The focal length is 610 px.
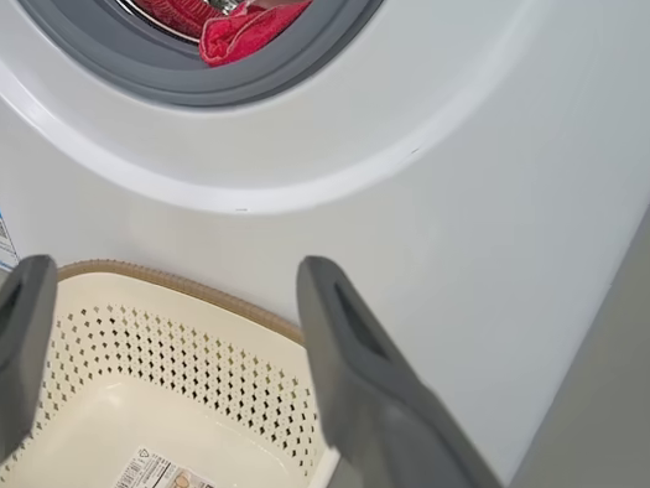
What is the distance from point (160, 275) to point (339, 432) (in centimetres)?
47.6

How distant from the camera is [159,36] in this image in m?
0.48

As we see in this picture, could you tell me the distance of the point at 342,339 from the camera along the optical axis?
9.2 centimetres

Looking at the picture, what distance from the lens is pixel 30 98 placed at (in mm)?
499

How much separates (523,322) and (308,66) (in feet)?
0.69

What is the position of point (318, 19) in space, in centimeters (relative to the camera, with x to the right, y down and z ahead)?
(-0.4, -13.2, 36.6)

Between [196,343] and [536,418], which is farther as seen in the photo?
[196,343]

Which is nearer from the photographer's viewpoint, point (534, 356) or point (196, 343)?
point (534, 356)

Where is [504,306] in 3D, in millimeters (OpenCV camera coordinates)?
(108, 39, 425)

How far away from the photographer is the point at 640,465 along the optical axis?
0.62 m

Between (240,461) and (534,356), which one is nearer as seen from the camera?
(534,356)

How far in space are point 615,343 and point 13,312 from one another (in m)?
0.73

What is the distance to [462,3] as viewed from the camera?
1.107 feet

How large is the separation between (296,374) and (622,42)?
1.077 feet

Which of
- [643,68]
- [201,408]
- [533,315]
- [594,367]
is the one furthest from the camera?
[594,367]

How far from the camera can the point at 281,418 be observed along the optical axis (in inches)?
21.94

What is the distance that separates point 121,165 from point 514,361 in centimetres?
33.1

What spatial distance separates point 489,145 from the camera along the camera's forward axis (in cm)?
36.0

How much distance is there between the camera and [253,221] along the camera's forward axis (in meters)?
0.46

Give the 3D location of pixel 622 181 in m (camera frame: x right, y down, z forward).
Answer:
(0.143, -0.031, 0.348)

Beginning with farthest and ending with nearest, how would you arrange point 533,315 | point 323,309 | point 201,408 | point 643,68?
1. point 201,408
2. point 533,315
3. point 643,68
4. point 323,309

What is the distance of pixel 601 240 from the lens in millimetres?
373

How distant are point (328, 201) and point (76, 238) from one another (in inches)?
11.52
